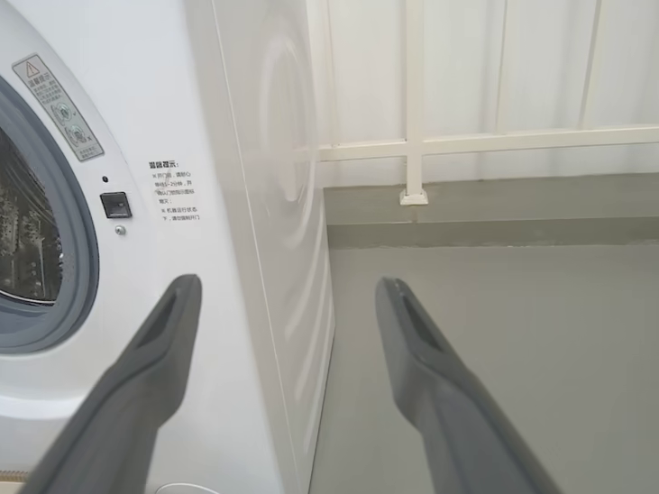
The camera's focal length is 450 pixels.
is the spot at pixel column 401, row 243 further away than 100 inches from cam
no
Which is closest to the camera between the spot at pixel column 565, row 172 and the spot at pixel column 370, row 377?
spot at pixel column 370, row 377
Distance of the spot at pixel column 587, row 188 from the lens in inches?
48.4
